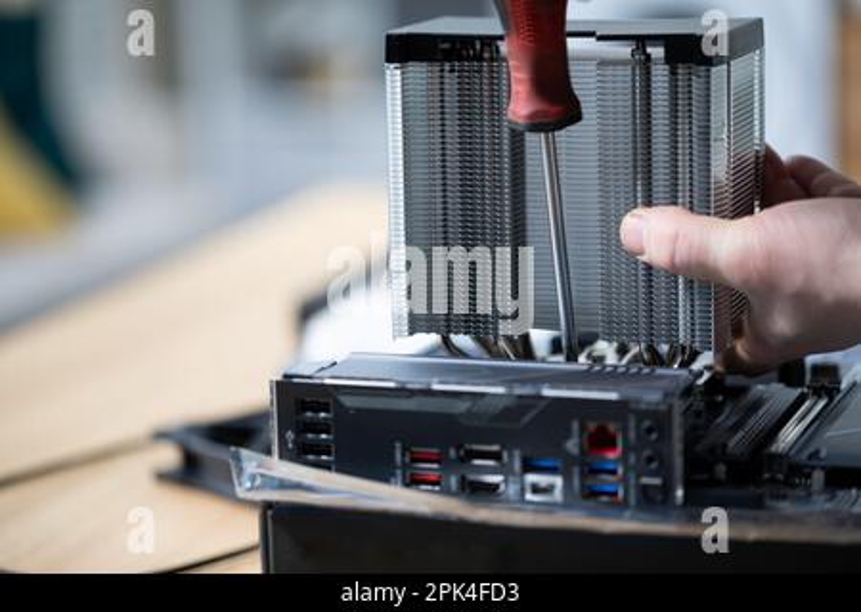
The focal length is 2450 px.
Input: How long would a straight line from the motherboard i/o panel @ (x=492, y=429) to the metal screwdriver shaft @ (x=559, y=247) be?
(A) 19.3 cm
(B) 9.0 cm
(C) 6.1 cm
(D) 13.2 cm
Output: (B)
Input: Camera-to-metal screwdriver shaft @ (x=559, y=247) range?
(A) 47.9 cm
(B) 23.6 cm
(C) 97.2 cm
Output: (C)
Input: For a two-finger grasp, how wide is the metal screwdriver shaft @ (x=559, y=247)?
Output: 0.6 cm
Input: In the real world, how long is the motherboard i/o panel @ (x=492, y=429)?
(A) 15.2 cm
(B) 32.5 cm
Output: (A)
Input: Depth of the motherboard i/o panel @ (x=492, y=429) from the viewer?
(A) 46.7 cm
(B) 92.2 cm
(C) 12.0 cm
(D) 23.7 cm
Output: (B)
